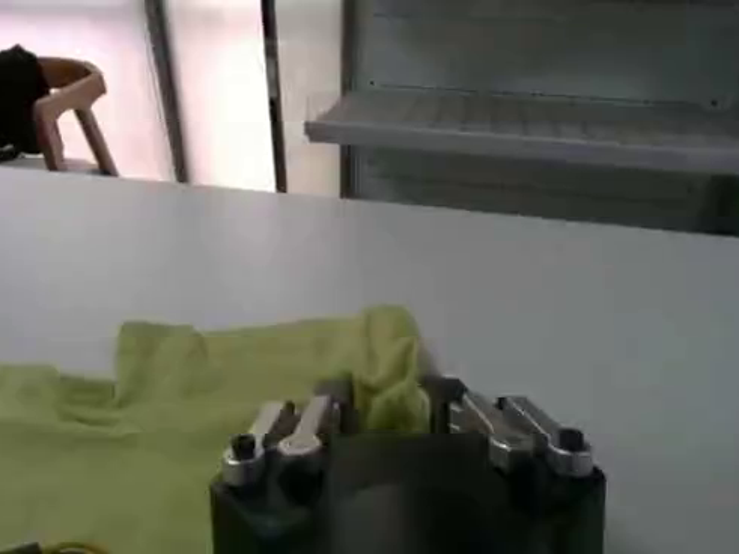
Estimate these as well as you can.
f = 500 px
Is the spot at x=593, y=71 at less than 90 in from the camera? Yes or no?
yes
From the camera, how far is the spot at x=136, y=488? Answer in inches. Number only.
7.2
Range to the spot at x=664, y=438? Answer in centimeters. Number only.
20.5
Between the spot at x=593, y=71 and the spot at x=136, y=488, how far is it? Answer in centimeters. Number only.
126.5
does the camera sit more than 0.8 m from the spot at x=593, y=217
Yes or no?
yes
